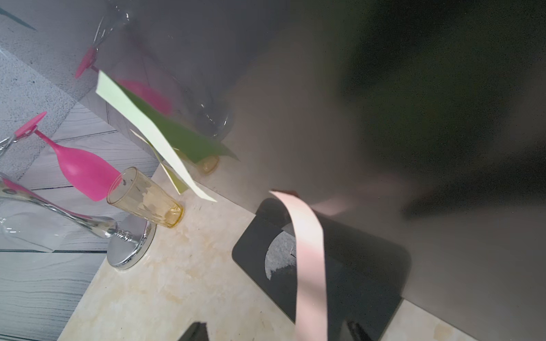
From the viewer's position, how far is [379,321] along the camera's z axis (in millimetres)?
239

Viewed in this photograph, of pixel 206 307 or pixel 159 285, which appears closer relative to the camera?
pixel 206 307

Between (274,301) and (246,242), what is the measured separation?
105 mm

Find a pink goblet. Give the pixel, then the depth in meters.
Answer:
[81, 172], 0.462 meters

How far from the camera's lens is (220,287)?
379mm

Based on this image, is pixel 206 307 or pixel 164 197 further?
pixel 164 197

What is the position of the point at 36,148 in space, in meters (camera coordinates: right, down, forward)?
(-0.495, -0.041, 0.494)

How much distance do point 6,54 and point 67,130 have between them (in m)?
0.157

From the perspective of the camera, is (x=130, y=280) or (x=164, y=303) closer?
(x=164, y=303)

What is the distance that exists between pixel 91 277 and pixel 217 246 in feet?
1.442

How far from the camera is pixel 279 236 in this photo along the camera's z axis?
0.359m

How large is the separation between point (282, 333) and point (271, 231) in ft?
0.450

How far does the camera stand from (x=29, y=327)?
51.6cm

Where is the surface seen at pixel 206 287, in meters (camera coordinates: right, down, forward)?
(-0.118, 0.194, 0.394)

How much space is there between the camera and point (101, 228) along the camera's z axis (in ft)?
1.638

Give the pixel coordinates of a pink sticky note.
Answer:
(310,271)

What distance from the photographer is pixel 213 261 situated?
0.414m

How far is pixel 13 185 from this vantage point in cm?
41.2

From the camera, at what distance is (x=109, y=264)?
0.566 m
